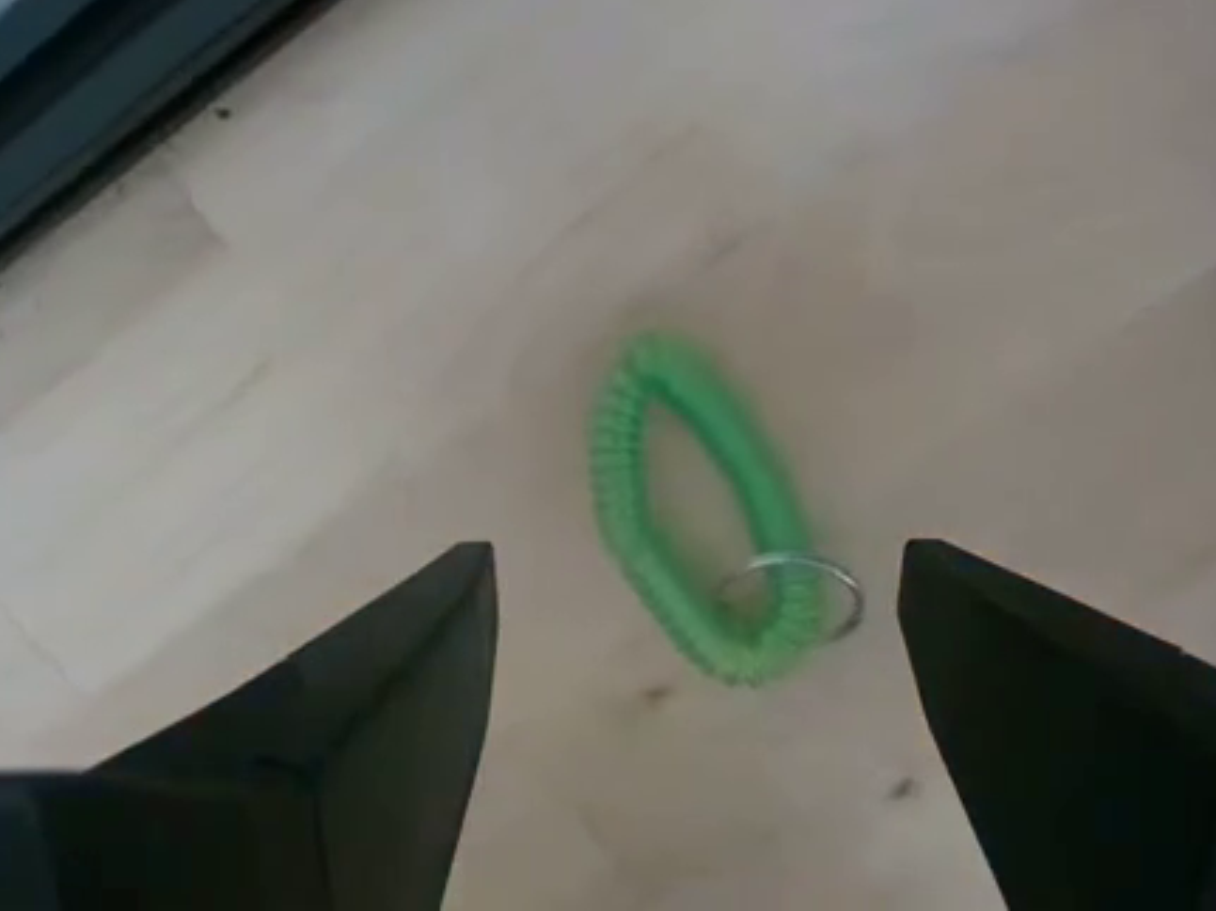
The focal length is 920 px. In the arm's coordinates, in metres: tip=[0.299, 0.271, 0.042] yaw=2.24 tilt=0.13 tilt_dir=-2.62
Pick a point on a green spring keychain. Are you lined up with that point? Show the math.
Green spring keychain: pixel (746, 647)
Spot straight below the gripper: (667, 489)
Error right in the picture ~ 0.012 m
Error up in the picture ~ -0.026 m
Picture right, in the arm's axes = (cos(yaw), sin(yaw)) = (cos(2.24), sin(2.24)) = (-0.620, 0.784)
Picture up, in the arm's axes = (-sin(yaw), cos(yaw)) = (-0.784, -0.620)
Move = error right * picture right + error up * picture up = 0.012 * (-0.620, 0.784) + (-0.026) * (-0.784, -0.620) = (0.013, 0.026) m
New position = tip + move = (0.299, 0.271) + (0.013, 0.026) = (0.312, 0.297) m
Length of the move = sqrt(0.013**2 + 0.026**2) = 0.029 m
Lined up (within 0.02 m)? 0.029 >= 0.02, so no
